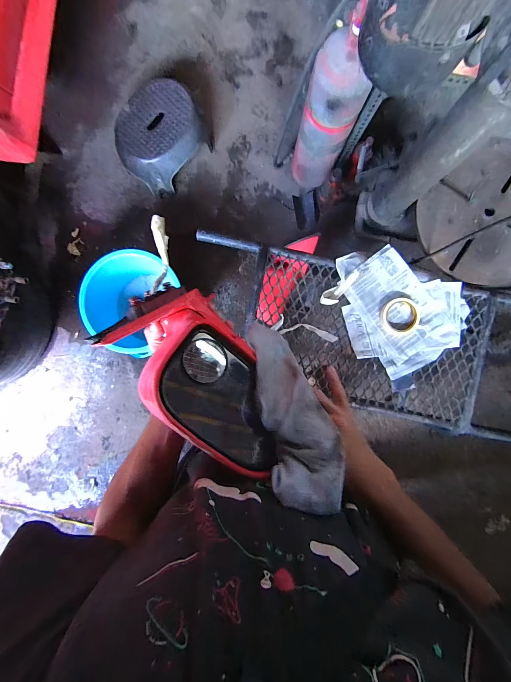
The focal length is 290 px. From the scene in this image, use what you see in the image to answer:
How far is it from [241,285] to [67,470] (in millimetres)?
1238

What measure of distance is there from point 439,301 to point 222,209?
0.995m

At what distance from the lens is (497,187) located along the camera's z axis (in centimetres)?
83.4

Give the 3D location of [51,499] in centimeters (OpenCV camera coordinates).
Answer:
(-101.6, 79.0, 139.4)

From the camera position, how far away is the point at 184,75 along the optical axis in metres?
1.383

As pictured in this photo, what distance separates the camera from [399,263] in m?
0.805

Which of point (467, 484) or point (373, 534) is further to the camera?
point (467, 484)

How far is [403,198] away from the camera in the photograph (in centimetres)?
75.6

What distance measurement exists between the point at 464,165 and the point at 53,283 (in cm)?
166.1

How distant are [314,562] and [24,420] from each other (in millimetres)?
1676

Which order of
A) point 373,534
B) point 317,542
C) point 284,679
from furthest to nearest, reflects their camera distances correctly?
point 373,534
point 317,542
point 284,679

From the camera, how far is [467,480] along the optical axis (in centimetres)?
134.5

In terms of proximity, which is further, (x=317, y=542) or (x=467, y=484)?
(x=467, y=484)

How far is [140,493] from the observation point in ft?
1.104

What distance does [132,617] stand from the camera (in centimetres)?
17.3

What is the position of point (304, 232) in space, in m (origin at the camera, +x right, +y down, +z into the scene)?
(0.227, -0.504, 1.336)

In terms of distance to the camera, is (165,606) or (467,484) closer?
(165,606)

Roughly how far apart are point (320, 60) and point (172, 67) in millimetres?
1003

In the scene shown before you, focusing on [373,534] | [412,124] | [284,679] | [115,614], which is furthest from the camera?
[412,124]

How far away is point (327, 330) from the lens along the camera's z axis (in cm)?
81.3

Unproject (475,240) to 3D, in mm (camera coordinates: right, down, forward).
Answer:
(619, -282, 813)

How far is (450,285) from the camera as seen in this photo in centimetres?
80.2

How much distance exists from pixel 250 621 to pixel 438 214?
996 millimetres
